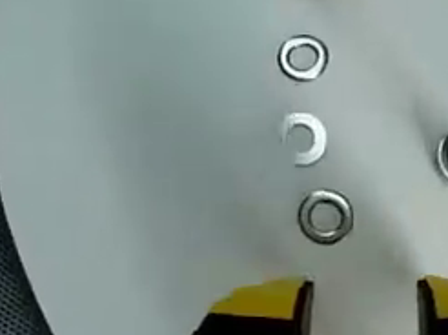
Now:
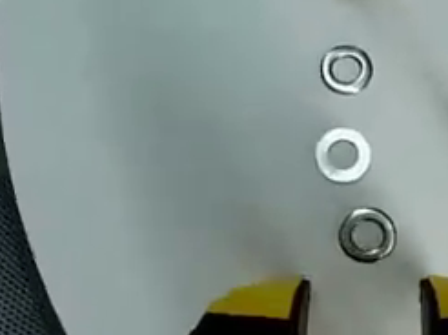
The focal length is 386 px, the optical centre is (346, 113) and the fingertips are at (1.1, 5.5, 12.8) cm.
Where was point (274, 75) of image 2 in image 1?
[235, 67]
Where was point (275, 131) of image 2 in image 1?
[237, 120]
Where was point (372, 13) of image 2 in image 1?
[329, 5]
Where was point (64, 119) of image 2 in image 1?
[46, 120]
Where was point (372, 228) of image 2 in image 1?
[329, 210]
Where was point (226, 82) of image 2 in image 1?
[192, 76]
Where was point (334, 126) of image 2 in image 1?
[291, 111]
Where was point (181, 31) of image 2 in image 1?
[150, 30]
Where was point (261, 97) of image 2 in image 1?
[223, 88]
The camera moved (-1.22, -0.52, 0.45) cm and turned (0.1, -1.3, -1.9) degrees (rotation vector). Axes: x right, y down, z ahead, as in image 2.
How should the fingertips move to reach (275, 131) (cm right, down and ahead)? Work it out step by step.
Match in image 1: (237, 120)
Lens distortion: too large to triangulate
Estimated depth ≈ 13.5 cm
Right of the camera = (x − centre x) × depth ÷ focal length = (275 − 346) × 13.5 ÷ 386 = -2.5 cm
Down from the camera = (y − centre y) × depth ÷ focal length = (131 − 113) × 13.5 ÷ 386 = 0.6 cm
From the fingertips = (right, down, depth) − fingertips = (-2.5, 0.6, 13.5) − (1.1, 5.5, 12.8) = (-3.6, -4.9, 0.7) cm
Between the fingers? no
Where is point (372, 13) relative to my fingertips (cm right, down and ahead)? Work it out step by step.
Match in image 1: (329, 5)
Lens distortion: small
Without the rotation = (329, 5) rotated by (-0.1, 1.3, 1.9) degrees = (341, 5)
Disparity in x = 341 − 372 = -31 px
Pixels from centre = 341 − 346 = -5 px
Depth = (focal length × move right − pixels from centre × move ahead) ÷ disparity = (386 × (-1.22) − (-5) × 0.45) ÷ (-31) = (-470.92 − (-2.25)) ÷ (-31) = -468.67 ÷ (-31) = 15.1 cm
Right of the camera = (x − centre x) × depth ÷ focal length = (372 − 346) × 15.1 ÷ 386 = 1.0 cm
Down from the camera = (y − centre y) × depth ÷ focal length = (13 − 113) × 15.1 ÷ 386 = -3.9 cm
From the fingertips = (right, down, depth) − fingertips = (1.0, -3.9, 15.1) − (1.1, 5.5, 12.8) = (-0.1, -9.4, 2.3) cm
Between the fingers? no
